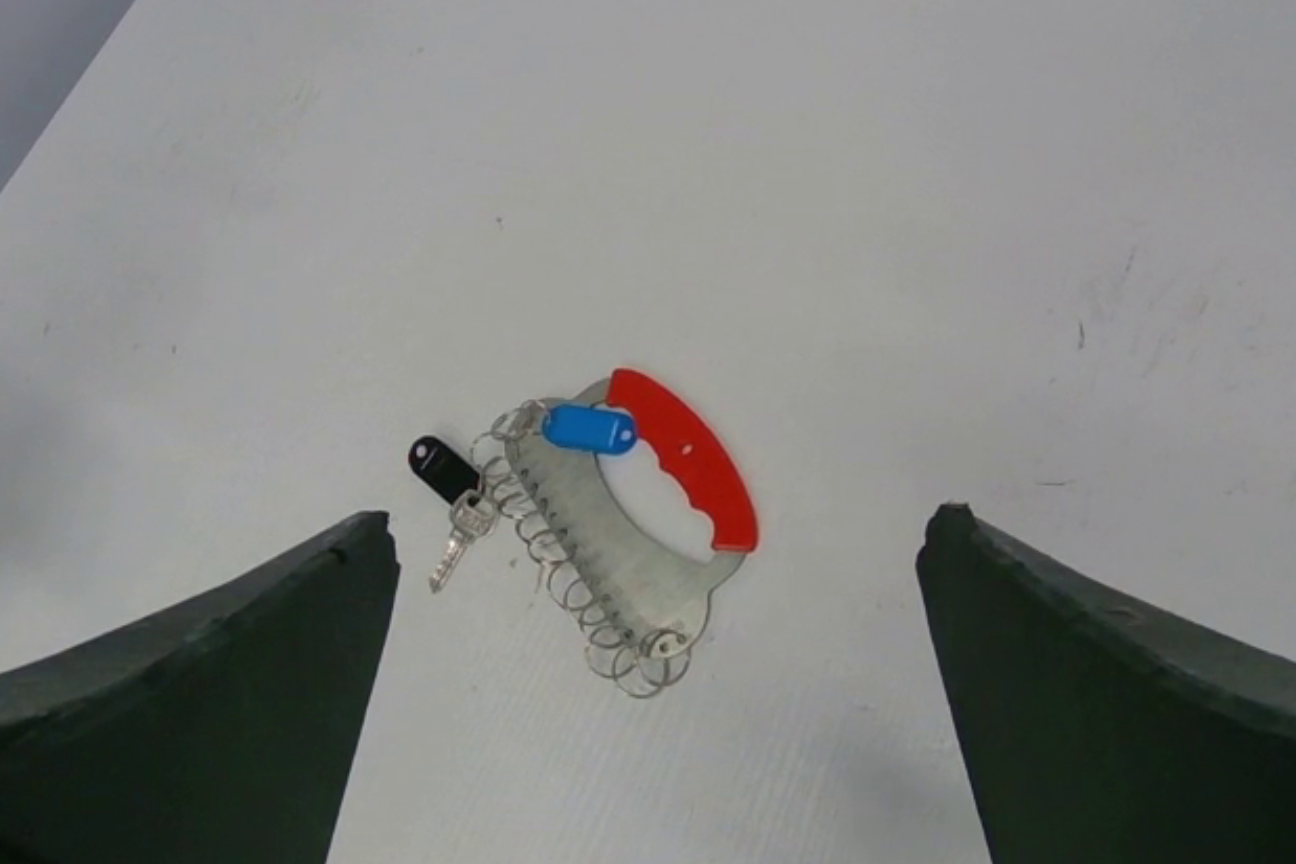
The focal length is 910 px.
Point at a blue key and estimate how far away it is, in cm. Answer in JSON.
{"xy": [581, 427], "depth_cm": 44.7}
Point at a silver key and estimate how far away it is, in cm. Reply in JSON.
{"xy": [470, 515], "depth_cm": 45.4}
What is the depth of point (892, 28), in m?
0.486
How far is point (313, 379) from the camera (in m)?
0.529
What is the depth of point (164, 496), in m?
0.532
